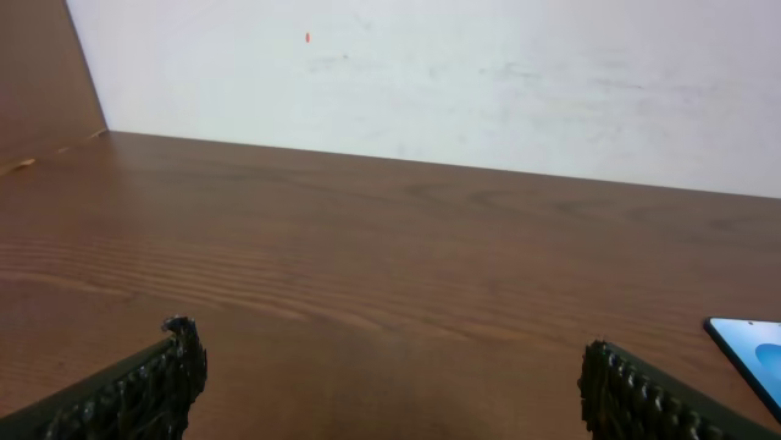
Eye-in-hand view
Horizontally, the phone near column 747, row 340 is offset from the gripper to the right.
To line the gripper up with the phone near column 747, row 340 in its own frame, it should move 29.1 cm to the right and 15.8 cm down.
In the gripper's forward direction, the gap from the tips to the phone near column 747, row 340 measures 17.7 cm.
